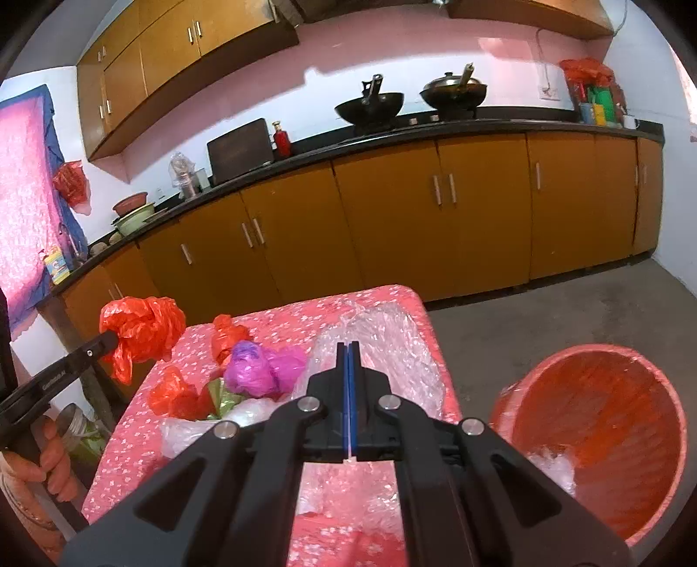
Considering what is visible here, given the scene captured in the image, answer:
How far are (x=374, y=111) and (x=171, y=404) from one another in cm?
112.5

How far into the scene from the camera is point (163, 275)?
3.930 feet

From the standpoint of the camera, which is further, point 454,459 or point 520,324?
point 520,324

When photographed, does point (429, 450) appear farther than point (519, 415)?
No

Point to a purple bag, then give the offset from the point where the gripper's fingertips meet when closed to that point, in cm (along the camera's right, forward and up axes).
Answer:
(257, 374), offset (-8.9, 11.1, -5.2)

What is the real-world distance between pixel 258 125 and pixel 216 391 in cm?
148.8

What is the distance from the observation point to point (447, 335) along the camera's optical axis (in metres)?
1.015

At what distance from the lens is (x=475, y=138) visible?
0.767 metres

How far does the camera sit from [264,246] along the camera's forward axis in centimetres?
105.9

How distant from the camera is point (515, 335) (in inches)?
35.11

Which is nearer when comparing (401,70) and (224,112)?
(401,70)

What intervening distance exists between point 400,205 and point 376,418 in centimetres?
93.0

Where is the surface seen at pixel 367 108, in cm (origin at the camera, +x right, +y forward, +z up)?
(8.0, 90.2, 70.2)

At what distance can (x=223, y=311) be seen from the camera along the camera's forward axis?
125.9 centimetres

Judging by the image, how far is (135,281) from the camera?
1094mm

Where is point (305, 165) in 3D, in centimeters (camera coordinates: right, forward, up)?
(-15.2, 88.6, 42.5)

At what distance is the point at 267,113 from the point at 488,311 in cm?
154.8

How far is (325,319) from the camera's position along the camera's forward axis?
0.452 meters

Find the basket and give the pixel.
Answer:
(601, 435)
